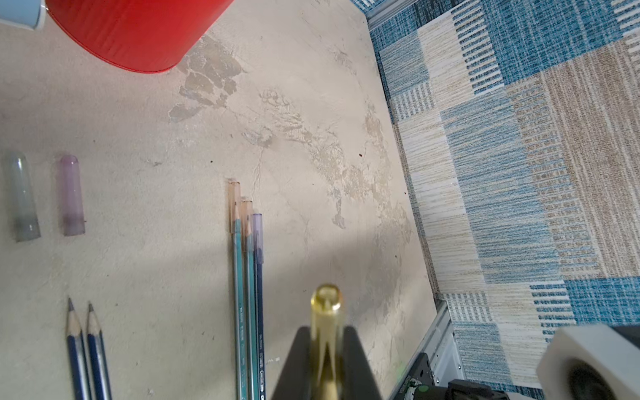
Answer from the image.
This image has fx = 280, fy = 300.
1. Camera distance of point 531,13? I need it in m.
0.540 meters
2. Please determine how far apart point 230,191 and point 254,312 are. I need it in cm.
11.0 centimeters
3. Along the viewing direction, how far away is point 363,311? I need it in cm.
41.7 centimeters
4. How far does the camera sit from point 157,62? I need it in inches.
9.1 inches
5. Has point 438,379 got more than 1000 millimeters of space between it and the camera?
no
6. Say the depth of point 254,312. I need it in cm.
27.3 centimeters
